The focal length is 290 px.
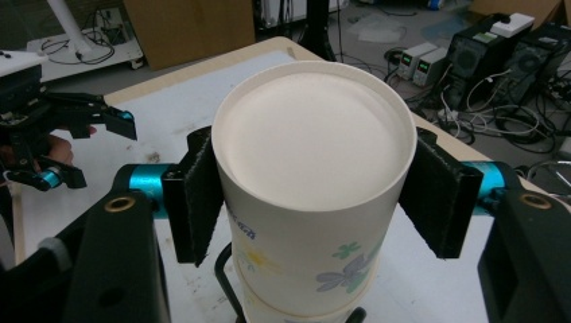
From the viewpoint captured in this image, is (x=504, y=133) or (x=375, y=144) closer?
(x=375, y=144)

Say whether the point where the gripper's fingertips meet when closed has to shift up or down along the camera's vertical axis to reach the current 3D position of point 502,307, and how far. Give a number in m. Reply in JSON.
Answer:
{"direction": "down", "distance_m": 0.026}

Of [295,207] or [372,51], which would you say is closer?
[295,207]

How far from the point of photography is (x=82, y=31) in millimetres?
2067

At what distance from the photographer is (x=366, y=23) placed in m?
2.469

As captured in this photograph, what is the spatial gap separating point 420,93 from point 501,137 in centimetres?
45.7

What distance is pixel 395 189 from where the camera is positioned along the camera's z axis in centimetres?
7.6

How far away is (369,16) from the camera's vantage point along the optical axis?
100.68 inches

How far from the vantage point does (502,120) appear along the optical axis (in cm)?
144.0

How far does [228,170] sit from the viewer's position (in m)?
0.078

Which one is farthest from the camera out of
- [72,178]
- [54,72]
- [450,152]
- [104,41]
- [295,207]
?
[104,41]

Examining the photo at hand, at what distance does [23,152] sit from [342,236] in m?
0.312

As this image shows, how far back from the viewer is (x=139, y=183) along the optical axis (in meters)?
0.077

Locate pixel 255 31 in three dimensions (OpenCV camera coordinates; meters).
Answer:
(-0.225, -0.978, 2.203)

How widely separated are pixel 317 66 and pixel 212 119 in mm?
417

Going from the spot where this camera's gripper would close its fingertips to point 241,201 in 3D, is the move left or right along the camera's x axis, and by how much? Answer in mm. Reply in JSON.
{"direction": "left", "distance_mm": 20}

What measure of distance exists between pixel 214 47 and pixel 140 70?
52.2cm

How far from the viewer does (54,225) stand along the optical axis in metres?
0.358

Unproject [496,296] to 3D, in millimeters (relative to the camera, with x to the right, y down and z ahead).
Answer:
(49, 31, 67)

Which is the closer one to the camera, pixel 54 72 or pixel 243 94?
pixel 243 94

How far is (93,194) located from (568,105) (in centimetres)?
202.9

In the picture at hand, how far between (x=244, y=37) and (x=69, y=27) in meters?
1.085

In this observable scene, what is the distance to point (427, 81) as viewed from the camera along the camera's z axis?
1.633 m

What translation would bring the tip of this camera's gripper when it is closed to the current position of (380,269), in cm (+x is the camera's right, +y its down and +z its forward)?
(9.1, 10.8, 19.3)

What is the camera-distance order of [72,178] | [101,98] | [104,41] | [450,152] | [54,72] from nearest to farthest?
[72,178]
[101,98]
[450,152]
[54,72]
[104,41]

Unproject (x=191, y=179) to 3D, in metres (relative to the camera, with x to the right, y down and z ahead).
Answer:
(-0.024, 0.005, 0.076)

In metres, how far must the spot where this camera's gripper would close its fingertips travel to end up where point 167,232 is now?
0.286
